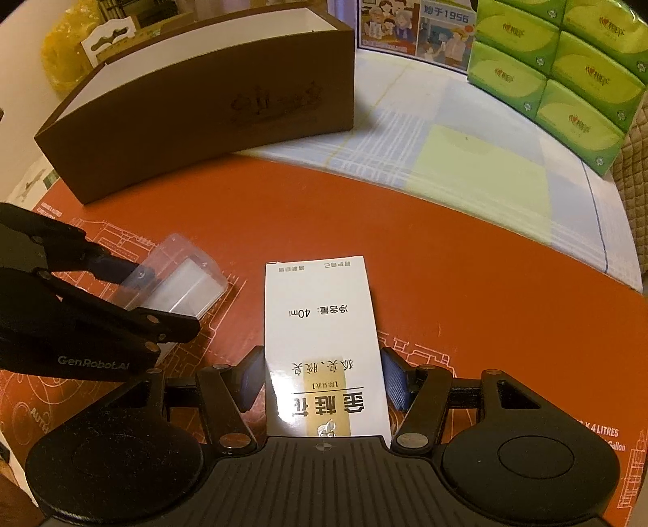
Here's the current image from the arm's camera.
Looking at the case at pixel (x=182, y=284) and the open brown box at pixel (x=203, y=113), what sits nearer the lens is the case.
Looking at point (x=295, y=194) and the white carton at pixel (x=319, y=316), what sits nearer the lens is the white carton at pixel (x=319, y=316).
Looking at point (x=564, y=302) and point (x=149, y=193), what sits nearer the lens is point (x=564, y=302).
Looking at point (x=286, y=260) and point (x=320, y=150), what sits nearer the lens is point (x=286, y=260).
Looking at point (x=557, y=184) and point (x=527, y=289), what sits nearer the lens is point (x=527, y=289).
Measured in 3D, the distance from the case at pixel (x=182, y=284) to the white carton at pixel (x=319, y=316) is 10.3 cm.
